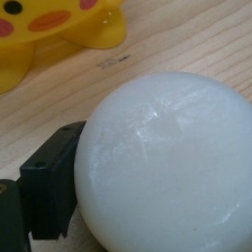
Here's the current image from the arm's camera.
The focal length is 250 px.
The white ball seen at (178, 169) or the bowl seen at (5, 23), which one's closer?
the white ball
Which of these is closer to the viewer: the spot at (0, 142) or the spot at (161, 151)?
the spot at (161, 151)
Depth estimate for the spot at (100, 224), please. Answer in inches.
2.7 in
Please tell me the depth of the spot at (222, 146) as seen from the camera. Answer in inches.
2.7 in
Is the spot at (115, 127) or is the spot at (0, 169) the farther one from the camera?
the spot at (0, 169)
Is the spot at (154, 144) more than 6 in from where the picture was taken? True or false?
false
